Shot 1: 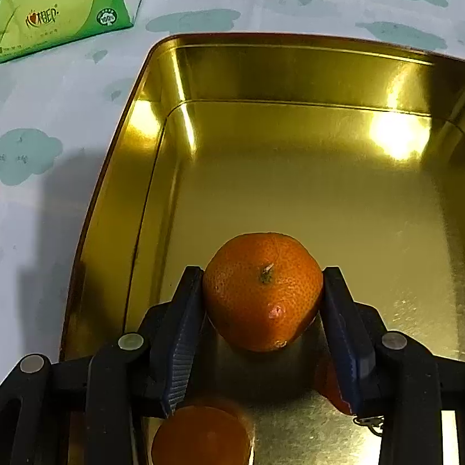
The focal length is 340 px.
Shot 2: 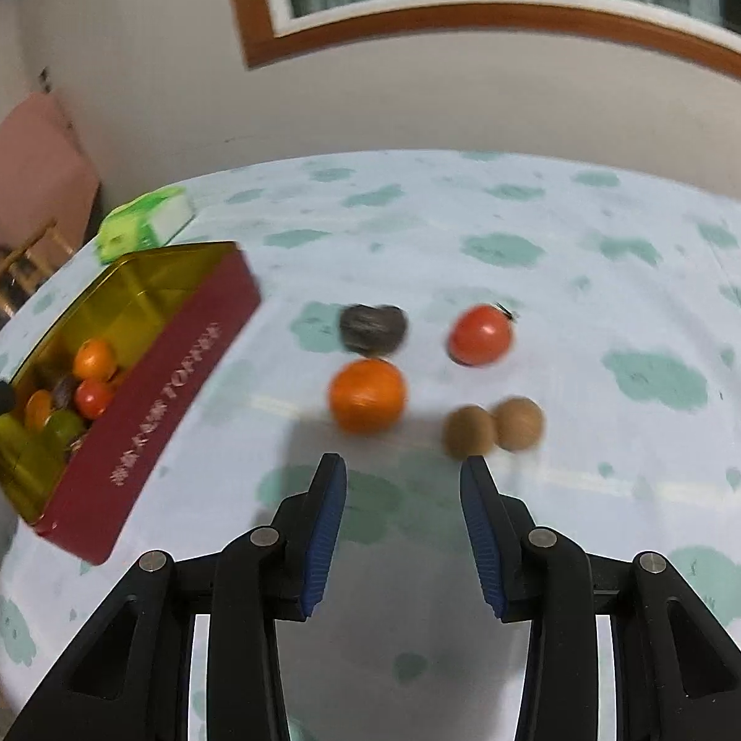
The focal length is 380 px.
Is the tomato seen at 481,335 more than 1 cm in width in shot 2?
yes
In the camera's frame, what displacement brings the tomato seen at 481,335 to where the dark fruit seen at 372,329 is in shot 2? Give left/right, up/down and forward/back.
left by 5.6 cm, up by 0.4 cm, forward by 0.7 cm
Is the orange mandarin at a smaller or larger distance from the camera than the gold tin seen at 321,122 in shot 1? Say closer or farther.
closer
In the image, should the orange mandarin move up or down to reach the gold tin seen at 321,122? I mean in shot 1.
up
